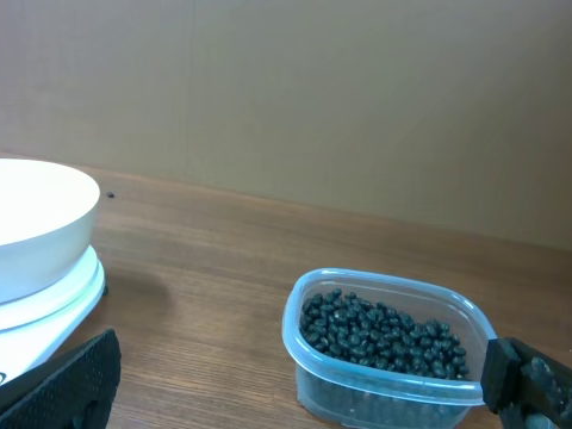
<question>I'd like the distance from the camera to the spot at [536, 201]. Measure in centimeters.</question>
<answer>58.6 cm</answer>
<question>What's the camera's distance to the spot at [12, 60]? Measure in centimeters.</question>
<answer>60.8 cm</answer>
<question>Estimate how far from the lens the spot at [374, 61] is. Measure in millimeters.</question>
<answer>536 mm</answer>
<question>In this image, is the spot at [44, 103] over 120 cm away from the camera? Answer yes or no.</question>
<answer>No</answer>
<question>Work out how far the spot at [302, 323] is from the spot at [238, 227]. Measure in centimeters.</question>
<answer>26.3 cm</answer>
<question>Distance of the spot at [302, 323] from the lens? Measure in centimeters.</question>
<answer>30.0 cm</answer>
